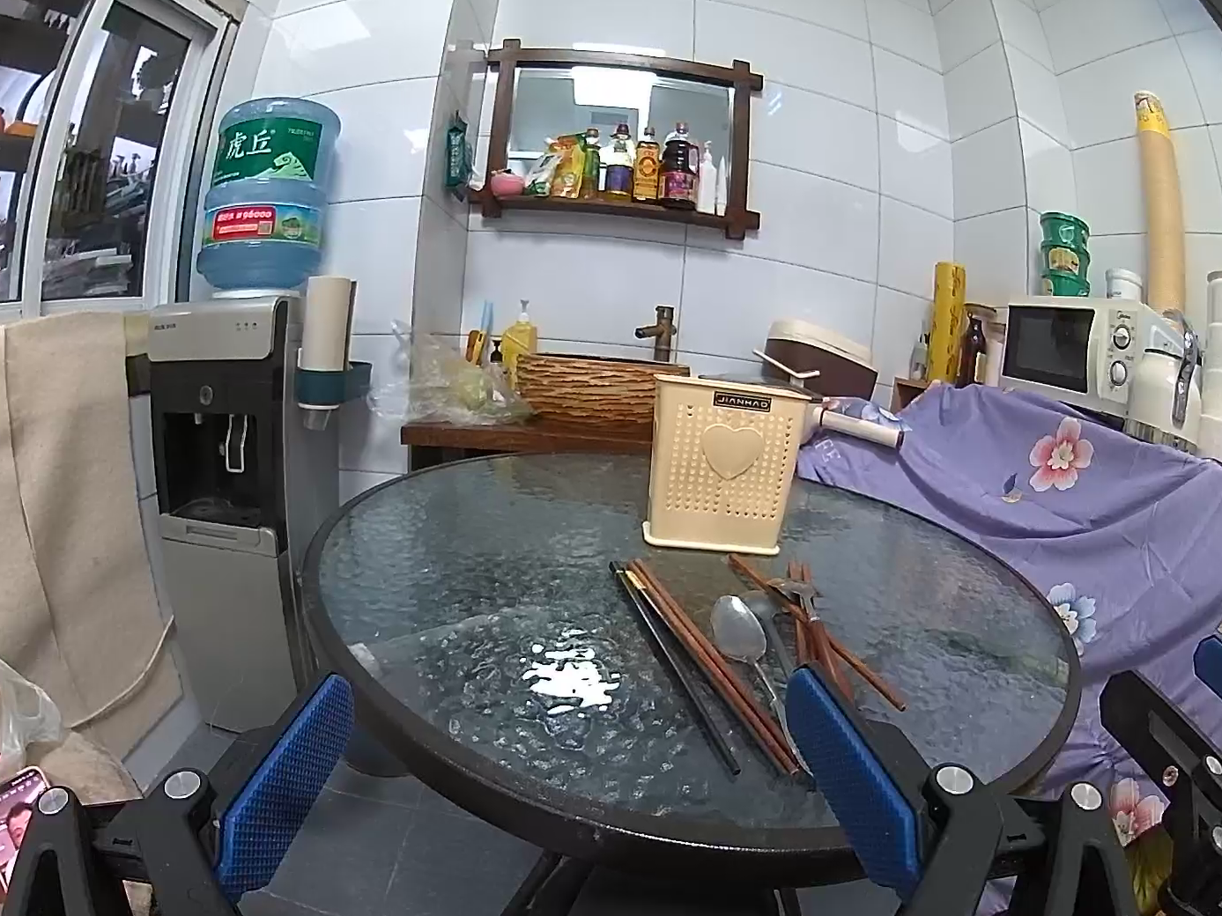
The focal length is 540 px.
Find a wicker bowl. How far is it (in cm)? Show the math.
Pixel: (594, 388)
Edges: (600, 421), (604, 357)
Size in the image = √((604 − 600)² + (421 − 357)²) = 64 px
Actual size ≈ 12.5 cm
Distance from the camera = focal length × actual size / size in the image = 540 × 12.5 / 64 = 105.5 cm
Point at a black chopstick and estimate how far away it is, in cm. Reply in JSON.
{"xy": [662, 638], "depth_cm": 33.7}
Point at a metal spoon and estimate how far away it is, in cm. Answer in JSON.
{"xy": [740, 638], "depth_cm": 32.5}
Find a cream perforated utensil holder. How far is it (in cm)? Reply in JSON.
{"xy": [726, 440], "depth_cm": 46.6}
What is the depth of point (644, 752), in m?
0.241
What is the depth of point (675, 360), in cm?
141.3
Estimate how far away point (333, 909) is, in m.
0.663
